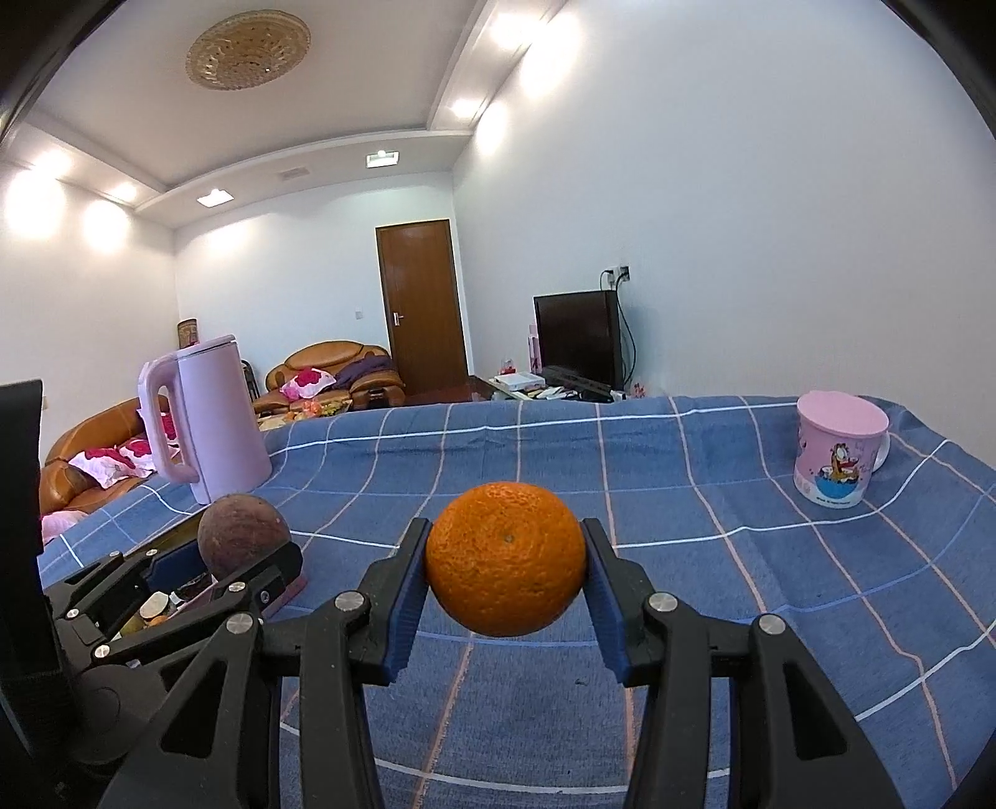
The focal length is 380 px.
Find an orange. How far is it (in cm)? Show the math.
Location: (506, 554)
Opposite edges: (425, 559), (586, 559)
Size in pixels = 586 − 425 = 161 px
Real size ≈ 4.2 cm
Distance from the camera = focal length × real size / size in pixels = 380 × 4.2 / 161 = 9.9 cm
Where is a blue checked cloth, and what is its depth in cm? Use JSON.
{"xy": [530, 729], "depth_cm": 13.9}
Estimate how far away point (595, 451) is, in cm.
39.1
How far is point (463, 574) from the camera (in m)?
0.090
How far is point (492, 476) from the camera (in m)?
0.401
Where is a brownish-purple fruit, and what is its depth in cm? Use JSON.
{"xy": [240, 529], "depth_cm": 13.2}
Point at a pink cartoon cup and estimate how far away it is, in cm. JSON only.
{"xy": [828, 476], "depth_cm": 24.4}
